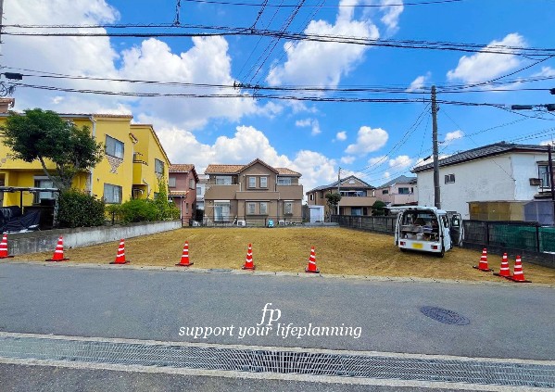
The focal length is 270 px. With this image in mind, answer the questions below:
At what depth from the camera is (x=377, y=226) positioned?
66.8 feet

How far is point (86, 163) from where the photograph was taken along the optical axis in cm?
1402

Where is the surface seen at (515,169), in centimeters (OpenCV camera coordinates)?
(1543, -173, 1763)

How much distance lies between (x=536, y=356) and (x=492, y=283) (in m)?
4.59

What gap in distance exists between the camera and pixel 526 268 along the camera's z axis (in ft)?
29.6

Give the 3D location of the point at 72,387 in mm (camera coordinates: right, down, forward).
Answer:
(-1896, 1778, 2525)

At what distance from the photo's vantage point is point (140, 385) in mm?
2610

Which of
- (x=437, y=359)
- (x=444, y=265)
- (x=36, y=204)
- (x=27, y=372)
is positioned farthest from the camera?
(x=36, y=204)

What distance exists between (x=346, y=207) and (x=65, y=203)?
35.1 meters

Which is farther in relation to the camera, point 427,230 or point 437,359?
point 427,230

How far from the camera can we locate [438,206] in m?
13.3

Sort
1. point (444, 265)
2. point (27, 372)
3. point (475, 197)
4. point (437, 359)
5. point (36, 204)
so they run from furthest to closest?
point (475, 197), point (36, 204), point (444, 265), point (437, 359), point (27, 372)

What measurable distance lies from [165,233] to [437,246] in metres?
17.1

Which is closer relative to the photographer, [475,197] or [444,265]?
[444,265]

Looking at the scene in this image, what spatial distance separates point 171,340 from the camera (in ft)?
11.6

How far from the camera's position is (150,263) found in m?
8.75

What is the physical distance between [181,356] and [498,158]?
2258cm

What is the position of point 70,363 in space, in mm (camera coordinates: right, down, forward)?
(-2218, 1803, 2928)

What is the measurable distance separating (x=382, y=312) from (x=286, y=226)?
23065mm

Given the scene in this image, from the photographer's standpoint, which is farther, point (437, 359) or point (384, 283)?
point (384, 283)

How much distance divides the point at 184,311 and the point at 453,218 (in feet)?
41.5

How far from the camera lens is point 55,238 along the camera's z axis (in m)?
10.6

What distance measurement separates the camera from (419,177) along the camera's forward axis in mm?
26071
